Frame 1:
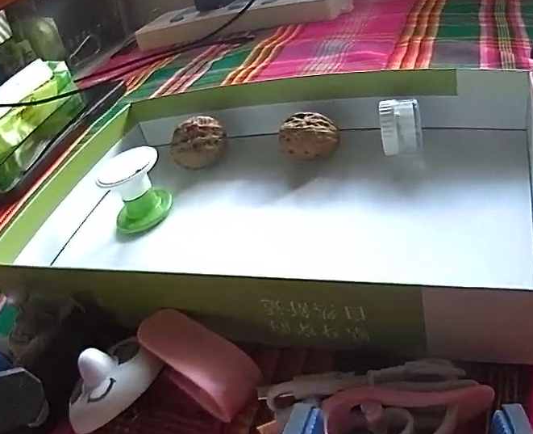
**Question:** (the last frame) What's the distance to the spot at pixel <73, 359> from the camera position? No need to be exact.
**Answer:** 17 cm

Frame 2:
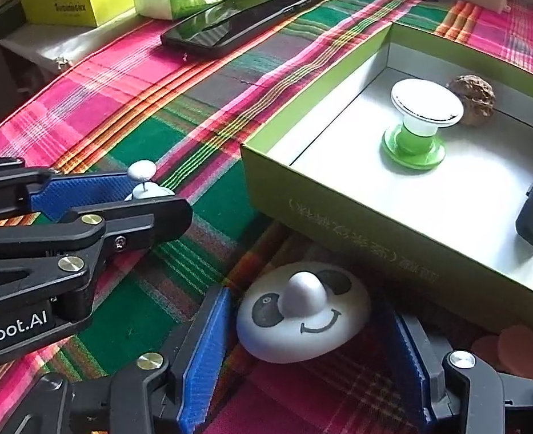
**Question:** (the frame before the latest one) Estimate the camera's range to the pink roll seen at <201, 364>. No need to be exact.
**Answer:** 15 cm

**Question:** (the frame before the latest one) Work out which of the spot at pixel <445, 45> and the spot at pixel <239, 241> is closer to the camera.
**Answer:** The spot at pixel <239, 241>

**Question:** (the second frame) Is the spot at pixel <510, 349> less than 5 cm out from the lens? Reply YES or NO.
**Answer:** NO

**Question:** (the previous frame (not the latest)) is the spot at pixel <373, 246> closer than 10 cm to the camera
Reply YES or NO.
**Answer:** NO

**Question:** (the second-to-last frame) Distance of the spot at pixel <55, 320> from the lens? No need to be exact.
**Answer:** 18 cm

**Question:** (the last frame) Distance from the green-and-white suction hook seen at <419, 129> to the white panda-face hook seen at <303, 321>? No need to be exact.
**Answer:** 10 cm

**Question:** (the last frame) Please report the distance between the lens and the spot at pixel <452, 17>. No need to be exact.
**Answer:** 27 cm

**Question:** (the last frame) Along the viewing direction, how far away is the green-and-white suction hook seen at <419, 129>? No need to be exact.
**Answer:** 14 cm

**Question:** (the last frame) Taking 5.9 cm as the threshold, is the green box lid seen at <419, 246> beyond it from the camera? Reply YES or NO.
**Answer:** YES

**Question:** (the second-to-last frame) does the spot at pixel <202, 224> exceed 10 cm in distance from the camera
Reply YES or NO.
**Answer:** YES

